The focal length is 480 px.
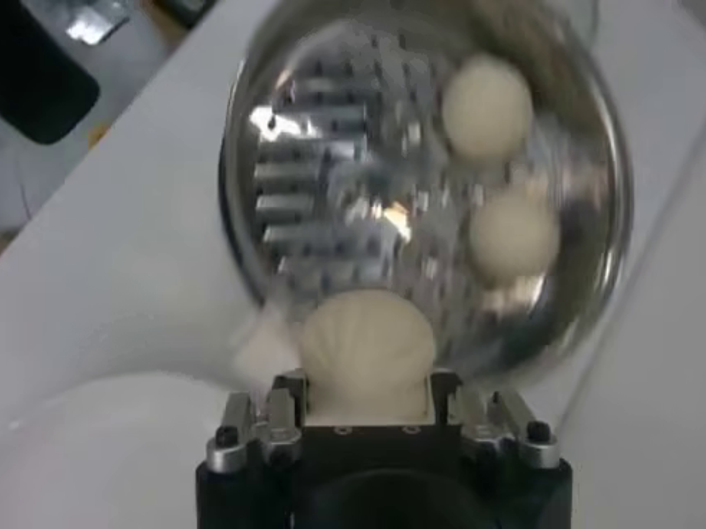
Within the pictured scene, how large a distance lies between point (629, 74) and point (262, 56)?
540 mm

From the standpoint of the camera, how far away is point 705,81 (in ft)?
2.19

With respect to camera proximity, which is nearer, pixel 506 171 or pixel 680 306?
pixel 506 171

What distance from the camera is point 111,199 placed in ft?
1.49

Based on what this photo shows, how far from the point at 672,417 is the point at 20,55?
1088mm

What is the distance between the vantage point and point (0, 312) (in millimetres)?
419

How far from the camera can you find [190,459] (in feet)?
1.45

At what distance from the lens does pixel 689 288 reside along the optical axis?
1.784ft

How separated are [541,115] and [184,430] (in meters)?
0.43

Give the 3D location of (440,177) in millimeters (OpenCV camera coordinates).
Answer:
(71, -71, 390)

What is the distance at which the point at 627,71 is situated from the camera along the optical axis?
63.8cm

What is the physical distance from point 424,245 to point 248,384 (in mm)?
225

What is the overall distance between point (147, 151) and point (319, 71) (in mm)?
208

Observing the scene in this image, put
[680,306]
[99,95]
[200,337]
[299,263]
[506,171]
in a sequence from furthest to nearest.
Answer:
[99,95]
[680,306]
[200,337]
[506,171]
[299,263]

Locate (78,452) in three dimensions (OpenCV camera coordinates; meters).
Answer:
(-0.246, 0.168, 0.417)

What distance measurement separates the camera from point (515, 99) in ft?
1.22

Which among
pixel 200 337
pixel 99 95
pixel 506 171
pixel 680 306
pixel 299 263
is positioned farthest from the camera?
pixel 99 95

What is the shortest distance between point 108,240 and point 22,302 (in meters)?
0.09

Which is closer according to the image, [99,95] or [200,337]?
[200,337]

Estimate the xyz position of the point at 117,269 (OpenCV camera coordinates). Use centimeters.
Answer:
(-22.4, 0.5, 44.8)

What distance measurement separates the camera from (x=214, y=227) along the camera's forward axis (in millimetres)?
476

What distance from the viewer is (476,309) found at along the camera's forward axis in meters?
0.39

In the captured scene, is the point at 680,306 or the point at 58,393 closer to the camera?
the point at 58,393
